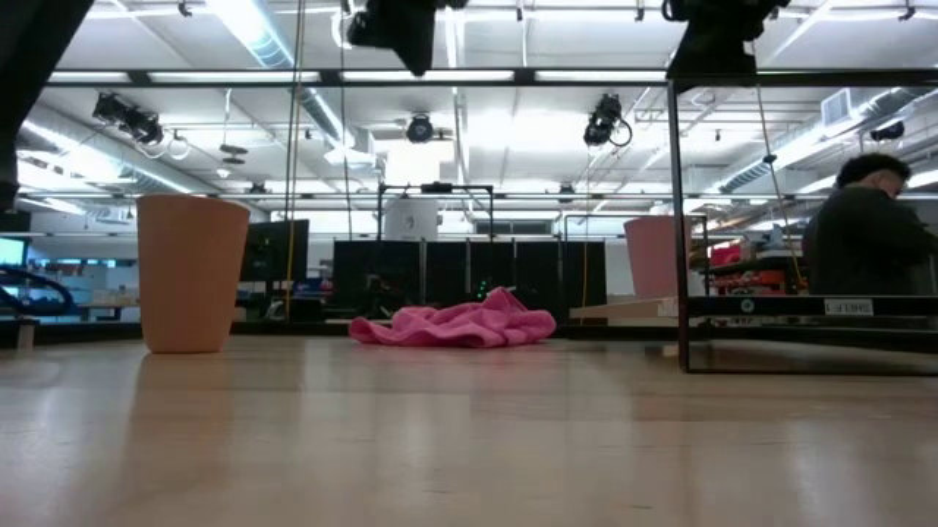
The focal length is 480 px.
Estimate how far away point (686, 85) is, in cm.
52.5
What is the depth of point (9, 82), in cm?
38.1
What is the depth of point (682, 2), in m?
0.545
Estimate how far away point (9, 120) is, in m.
0.394
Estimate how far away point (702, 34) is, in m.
0.494
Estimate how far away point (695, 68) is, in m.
0.530
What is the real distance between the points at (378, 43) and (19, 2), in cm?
29.2
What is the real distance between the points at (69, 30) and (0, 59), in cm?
6.1
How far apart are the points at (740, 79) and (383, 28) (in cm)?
42.7
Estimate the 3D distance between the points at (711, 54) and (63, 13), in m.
0.621
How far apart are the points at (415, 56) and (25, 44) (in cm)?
31.0
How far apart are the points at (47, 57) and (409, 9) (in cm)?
30.8
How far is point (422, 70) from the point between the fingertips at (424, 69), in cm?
0.7
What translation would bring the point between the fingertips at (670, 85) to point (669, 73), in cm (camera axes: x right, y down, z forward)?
-0.7, -0.8, -1.3
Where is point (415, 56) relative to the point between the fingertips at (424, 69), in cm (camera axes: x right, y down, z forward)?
-0.8, -1.4, 0.5
